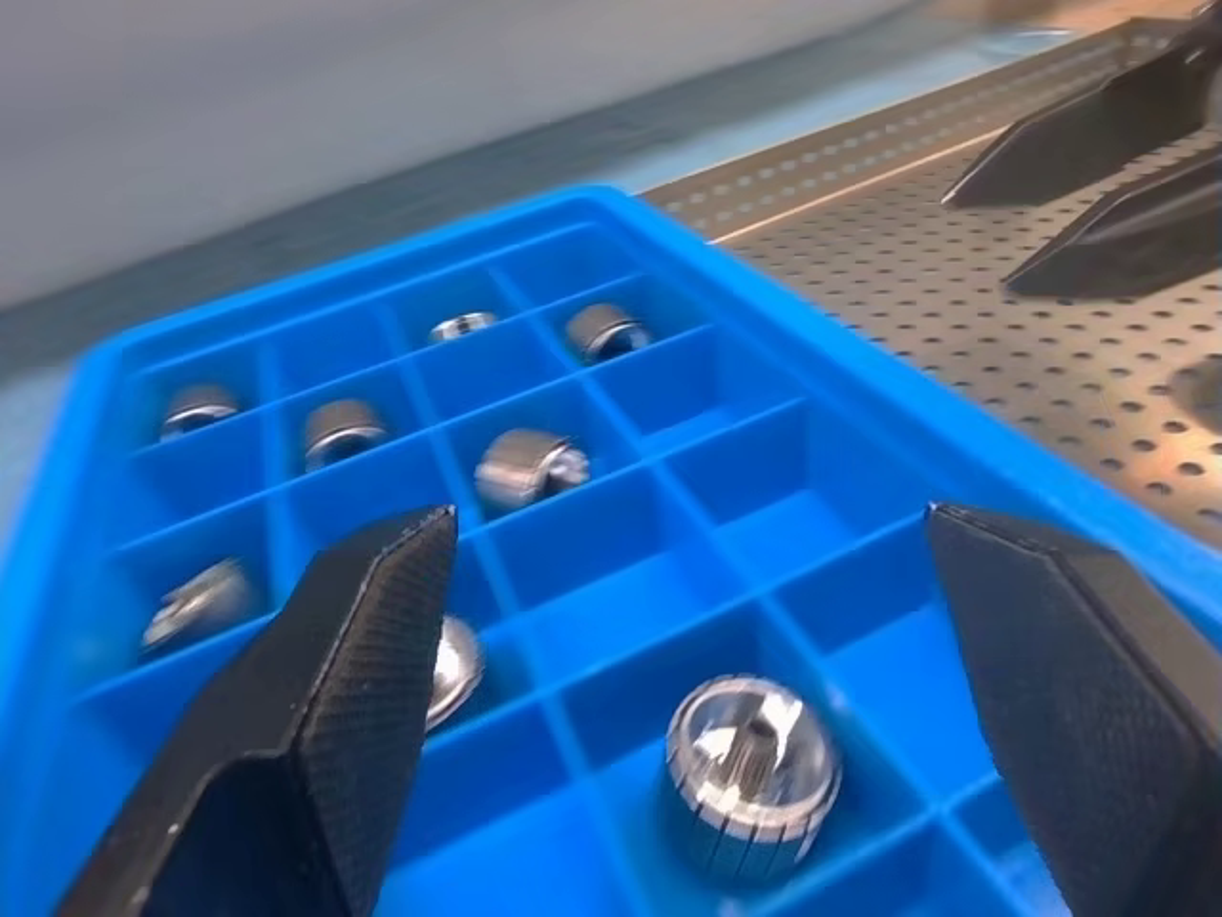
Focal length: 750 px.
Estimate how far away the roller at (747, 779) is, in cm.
15.0
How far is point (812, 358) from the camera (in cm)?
21.8
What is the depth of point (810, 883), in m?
0.121
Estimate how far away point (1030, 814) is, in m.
0.077
